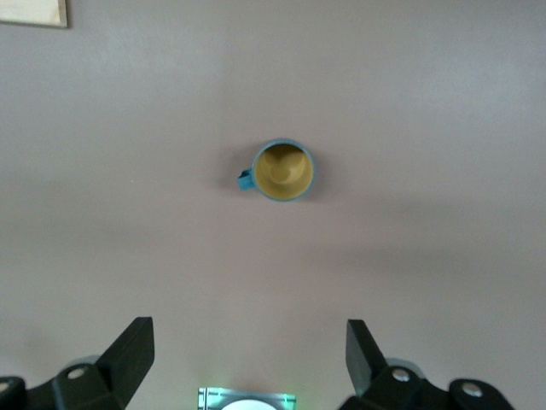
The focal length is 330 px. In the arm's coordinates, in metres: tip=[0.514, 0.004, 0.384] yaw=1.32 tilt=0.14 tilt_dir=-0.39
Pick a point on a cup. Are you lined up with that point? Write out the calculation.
Cup: pixel (281, 172)
Spot straight below the gripper: (269, 192)
Offset right in the image ≈ 0.018 m
Offset up in the image ≈ 0.018 m
Image right, in the arm's axes = (cos(yaw), sin(yaw)) = (cos(1.32), sin(1.32)) = (0.248, 0.969)
Image up, in the arm's axes = (-sin(yaw), cos(yaw)) = (-0.969, 0.248)
Move = offset right × image right + offset up × image up = 0.018 × (0.248, 0.969) + 0.018 × (-0.969, 0.248) = (-0.013, 0.022) m
Goal = tip + move = (0.514, 0.004) + (-0.013, 0.022) = (0.501, 0.026) m
Distance to move = √((-0.013)² + 0.022²) = 0.026 m
Lined up (within 0.02 m)? 0.026 ≥ 0.02, so no
